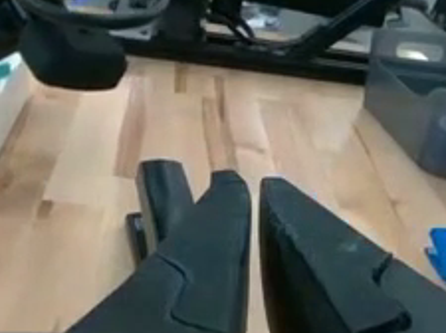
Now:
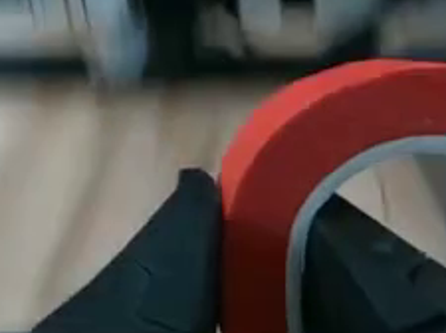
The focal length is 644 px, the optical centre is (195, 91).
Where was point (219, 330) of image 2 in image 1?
on the gripper
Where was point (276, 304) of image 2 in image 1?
moved
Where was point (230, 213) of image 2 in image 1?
on the gripper
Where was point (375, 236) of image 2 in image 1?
on the gripper
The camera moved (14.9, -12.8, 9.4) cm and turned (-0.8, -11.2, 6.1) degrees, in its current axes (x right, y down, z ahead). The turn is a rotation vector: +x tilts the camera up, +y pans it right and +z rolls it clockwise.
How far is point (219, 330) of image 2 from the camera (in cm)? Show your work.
Same point in image 1: it moves with the camera, so can't triangulate
Depth by eye ≈ 8.7 cm
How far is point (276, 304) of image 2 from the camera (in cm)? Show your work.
Same point in image 1: it moved, so can't triangulate
Depth by eye ≈ 8.7 cm
